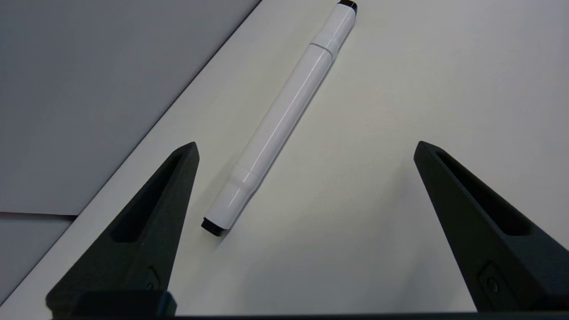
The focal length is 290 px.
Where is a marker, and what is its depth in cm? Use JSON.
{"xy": [285, 113], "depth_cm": 15.9}
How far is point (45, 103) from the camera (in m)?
0.117
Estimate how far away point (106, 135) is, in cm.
15.3
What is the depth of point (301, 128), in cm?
17.2
